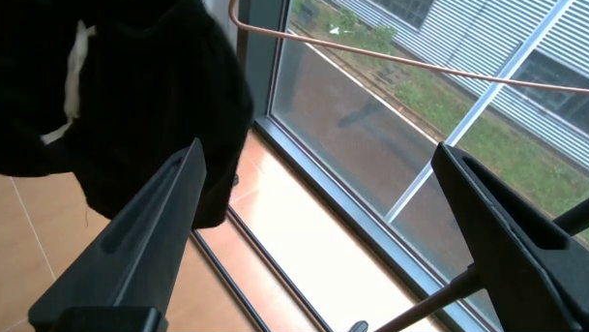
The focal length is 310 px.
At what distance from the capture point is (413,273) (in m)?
1.119

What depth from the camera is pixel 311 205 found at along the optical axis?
1261 millimetres

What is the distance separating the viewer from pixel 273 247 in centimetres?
112.5

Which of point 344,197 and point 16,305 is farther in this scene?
point 344,197

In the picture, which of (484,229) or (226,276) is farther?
(226,276)

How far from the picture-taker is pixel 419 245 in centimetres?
117.5

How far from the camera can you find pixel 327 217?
123.7 cm

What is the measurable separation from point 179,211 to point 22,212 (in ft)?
4.215

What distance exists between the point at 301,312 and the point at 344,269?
21.8cm

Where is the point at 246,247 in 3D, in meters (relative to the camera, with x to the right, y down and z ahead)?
(-0.176, 0.292, 1.112)

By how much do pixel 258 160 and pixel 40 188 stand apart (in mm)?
806

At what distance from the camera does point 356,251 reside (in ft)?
3.826

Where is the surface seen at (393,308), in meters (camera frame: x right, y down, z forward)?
(0.337, 0.489, 1.056)

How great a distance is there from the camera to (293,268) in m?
1.088

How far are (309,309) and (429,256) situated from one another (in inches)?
19.81

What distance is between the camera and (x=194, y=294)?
3.264 ft

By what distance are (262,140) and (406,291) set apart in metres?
0.856

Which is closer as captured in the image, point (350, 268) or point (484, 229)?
point (484, 229)

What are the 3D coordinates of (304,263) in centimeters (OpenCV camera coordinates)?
(3.2, 35.0, 110.6)

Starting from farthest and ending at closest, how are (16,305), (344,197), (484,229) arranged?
(344,197) > (16,305) > (484,229)

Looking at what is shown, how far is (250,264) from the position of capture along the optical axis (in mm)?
1077

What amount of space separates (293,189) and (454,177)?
118.3 centimetres

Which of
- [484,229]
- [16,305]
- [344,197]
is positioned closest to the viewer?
[484,229]
